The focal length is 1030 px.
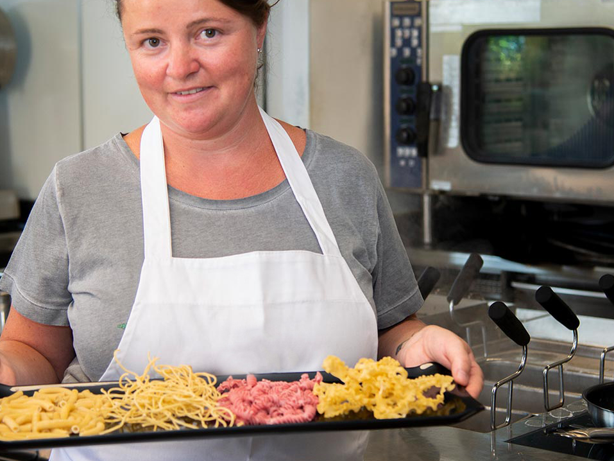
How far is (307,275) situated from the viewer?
137 centimetres

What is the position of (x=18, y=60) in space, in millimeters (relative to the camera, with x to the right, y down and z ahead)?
(-1082, -637, 3885)

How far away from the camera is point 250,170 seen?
1418mm

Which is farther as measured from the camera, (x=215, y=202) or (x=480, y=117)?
(x=480, y=117)

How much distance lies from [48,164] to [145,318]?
8.90 ft

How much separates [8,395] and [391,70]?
7.66 ft

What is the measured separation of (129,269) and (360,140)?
2130 millimetres

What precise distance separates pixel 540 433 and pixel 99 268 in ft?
2.27

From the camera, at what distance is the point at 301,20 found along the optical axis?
3.19 meters

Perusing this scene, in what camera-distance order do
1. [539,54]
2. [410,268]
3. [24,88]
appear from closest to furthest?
[410,268] < [539,54] < [24,88]

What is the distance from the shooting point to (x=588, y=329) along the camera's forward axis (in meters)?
2.25

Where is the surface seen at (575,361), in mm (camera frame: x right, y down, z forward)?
(533, 259, 2028)

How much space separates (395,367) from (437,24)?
2.13 m

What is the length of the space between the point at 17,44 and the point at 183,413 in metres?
2.98

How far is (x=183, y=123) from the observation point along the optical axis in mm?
1328

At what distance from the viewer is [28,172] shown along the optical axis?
156 inches

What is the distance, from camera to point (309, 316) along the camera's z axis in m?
1.37

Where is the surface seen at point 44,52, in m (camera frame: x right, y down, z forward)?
(-0.96, -0.65, 3.79)

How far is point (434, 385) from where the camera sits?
1218 millimetres

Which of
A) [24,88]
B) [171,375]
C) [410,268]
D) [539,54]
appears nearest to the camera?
[171,375]

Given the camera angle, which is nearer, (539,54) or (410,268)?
(410,268)

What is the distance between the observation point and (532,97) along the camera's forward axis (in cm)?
309
